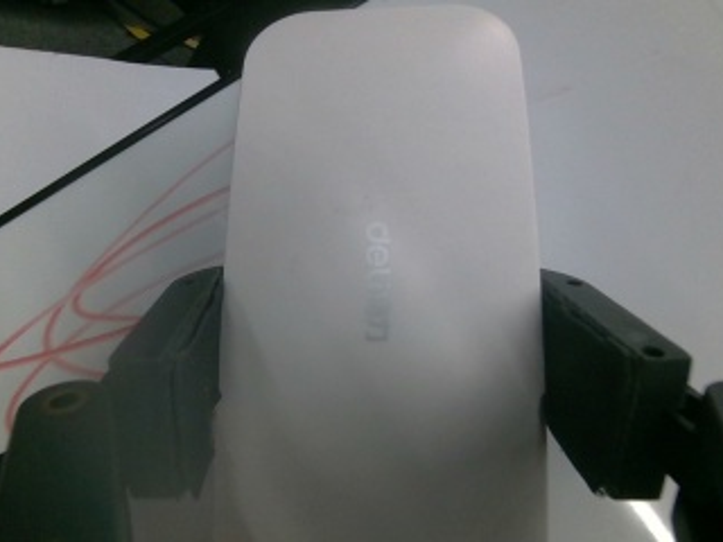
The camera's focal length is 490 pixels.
depth of the surface at (303, 217)	88 millimetres.
depth of the red scribble at pixel (98, 306)	128 millimetres.
camera depth of the surface at (428, 405)	82 millimetres.
straight-line distance the surface at (502, 387) to the white eraser at pixel (382, 281)	27 millimetres.
camera depth of the white eraser at pixel (382, 281)	85 millimetres.
measured depth of the surface at (89, 46)	1307 millimetres.
the surface at (369, 432) distance to camera	81 millimetres.
depth of the surface at (335, 105)	94 millimetres.
